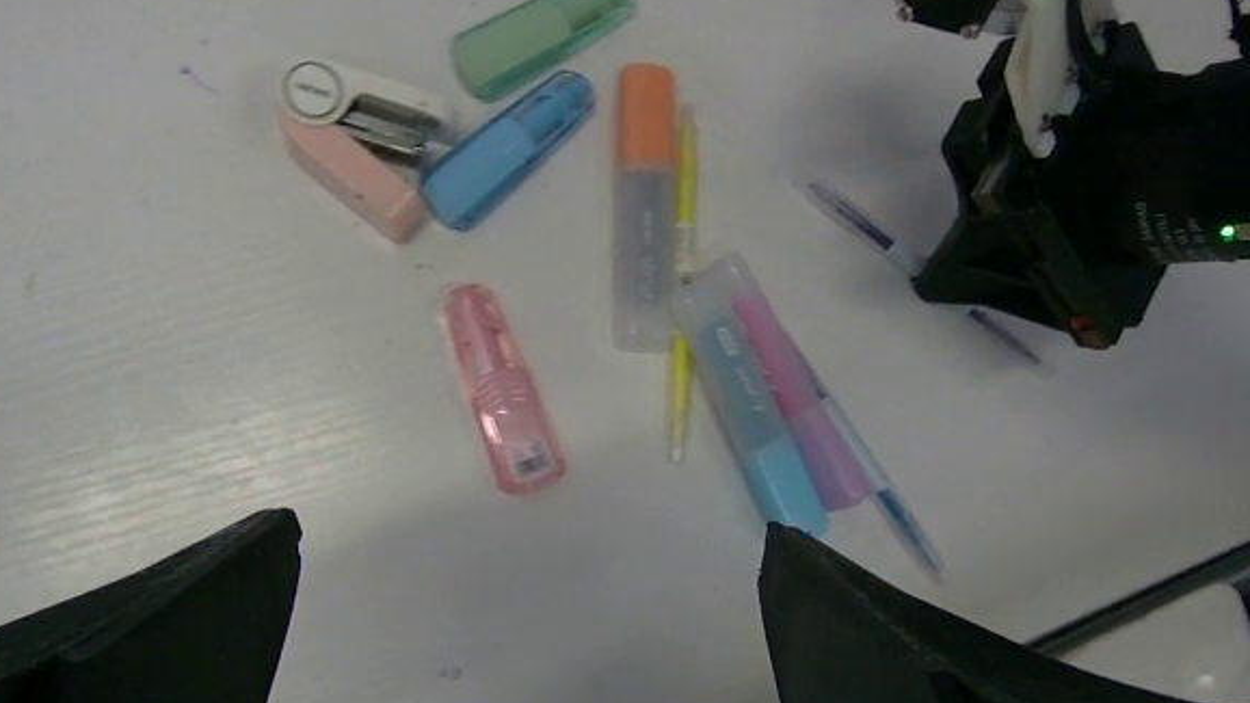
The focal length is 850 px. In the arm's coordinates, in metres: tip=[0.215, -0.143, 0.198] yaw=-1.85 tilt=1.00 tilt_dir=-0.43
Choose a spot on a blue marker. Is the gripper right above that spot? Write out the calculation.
Blue marker: pixel (487, 165)
Going straight down, the gripper lands at: (436, 534)
Error right in the picture ≈ 0.016 m
Error up in the picture ≈ 0.144 m
Picture right, in the arm's axes = (cos(yaw), sin(yaw)) = (cos(-1.85), sin(-1.85)) = (-0.276, -0.961)
Picture up, in the arm's axes = (-sin(yaw), cos(yaw)) = (0.961, -0.276)
Move = error right × picture right + error up × picture up = 0.016 × (-0.276, -0.961) + 0.144 × (0.961, -0.276) = (0.134, -0.055) m
Target = tip + move = (0.215, -0.143) + (0.134, -0.055) = (0.349, -0.198) m
Distance to move = √(0.134² + (-0.055)²) = 0.145 m
Lined up (within 0.02 m)? 0.145 ≥ 0.02, so no
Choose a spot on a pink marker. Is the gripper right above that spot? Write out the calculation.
Pink marker: pixel (526, 461)
Going straight down, the gripper lands at: (436, 534)
Error right in the picture ≈ 0.033 m
Error up in the picture ≈ 0.028 m
Picture right, in the arm's axes = (cos(yaw), sin(yaw)) = (cos(-1.85), sin(-1.85)) = (-0.276, -0.961)
Picture up, in the arm's axes = (-sin(yaw), cos(yaw)) = (0.961, -0.276)
Move = error right × picture right + error up × picture up = 0.033 × (-0.276, -0.961) + 0.028 × (0.961, -0.276) = (0.018, -0.039) m
Target = tip + move = (0.215, -0.143) + (0.018, -0.039) = (0.233, -0.182) m
Distance to move = √(0.018² + (-0.039)²) = 0.043 m
Lined up (within 0.02 m)? 0.043 ≥ 0.02, so no
